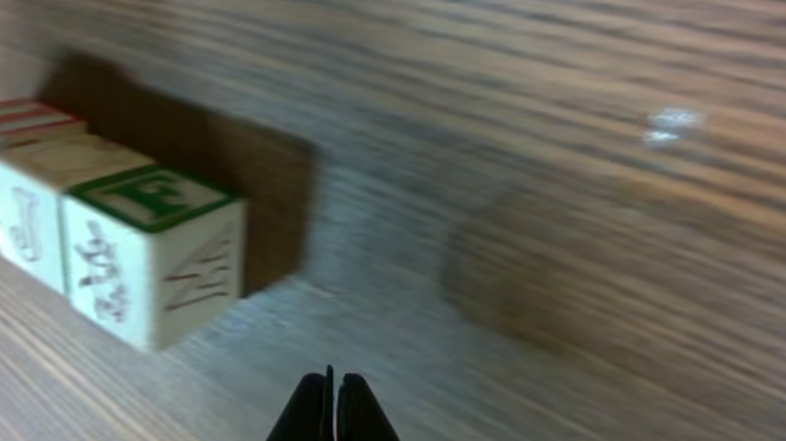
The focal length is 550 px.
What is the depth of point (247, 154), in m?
0.13
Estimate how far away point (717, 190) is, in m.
0.08
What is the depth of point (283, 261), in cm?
13.2
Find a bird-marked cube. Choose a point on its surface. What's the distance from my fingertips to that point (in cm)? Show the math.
Where the fingertips would meet: pixel (333, 399), depth ≈ 9.5 cm
Bird-marked cube: pixel (154, 223), depth ≈ 11.4 cm
Ahead = object depth - fingertip depth = 11.4 - 9.5 = 1.9 cm
Right of the fingertips ≈ -3.7 cm
Down from the fingertips ≈ -2.9 cm
Distance = √(ahead² + right² + down²) = √(1.9² + (-3.7)² + (-2.9)²) = 5.1 cm
